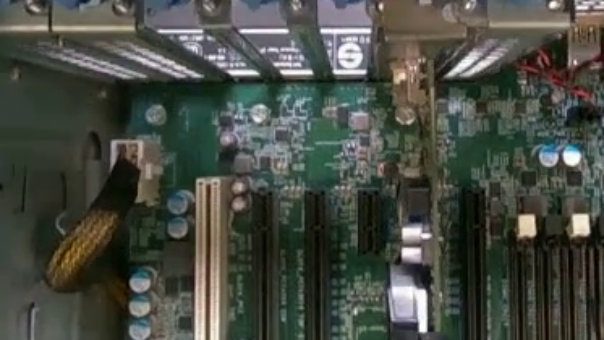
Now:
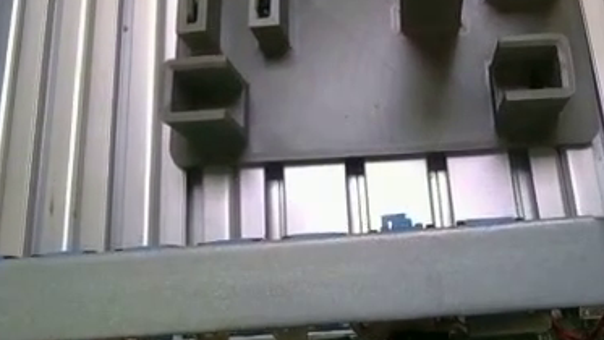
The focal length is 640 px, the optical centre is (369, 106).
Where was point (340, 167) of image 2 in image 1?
out of view
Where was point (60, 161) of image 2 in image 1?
out of view
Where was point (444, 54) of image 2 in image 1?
out of view
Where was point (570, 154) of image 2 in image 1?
out of view
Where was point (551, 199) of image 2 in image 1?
out of view
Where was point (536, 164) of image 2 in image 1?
out of view
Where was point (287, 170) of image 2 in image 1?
out of view
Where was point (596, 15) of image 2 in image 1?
out of view
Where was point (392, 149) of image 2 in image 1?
out of view
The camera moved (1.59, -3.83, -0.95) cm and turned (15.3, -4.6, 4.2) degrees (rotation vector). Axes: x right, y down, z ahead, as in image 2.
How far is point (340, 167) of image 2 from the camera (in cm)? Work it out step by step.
Same point in image 1: out of view, so can't triangulate
Depth by eye ≈ 30.7 cm
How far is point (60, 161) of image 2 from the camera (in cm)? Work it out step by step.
Same point in image 1: out of view, so can't triangulate
Depth by eye ≈ 31.6 cm
